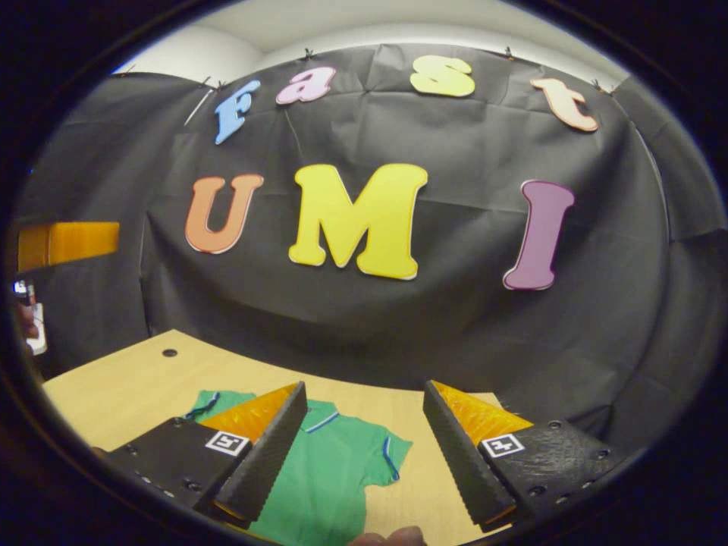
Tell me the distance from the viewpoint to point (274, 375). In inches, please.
23.1 inches
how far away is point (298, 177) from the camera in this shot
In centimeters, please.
62.1 centimeters
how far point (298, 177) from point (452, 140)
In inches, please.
17.1 inches
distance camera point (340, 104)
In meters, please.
0.575 meters
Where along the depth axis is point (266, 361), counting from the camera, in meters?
0.711 meters
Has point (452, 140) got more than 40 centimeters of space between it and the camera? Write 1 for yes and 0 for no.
1
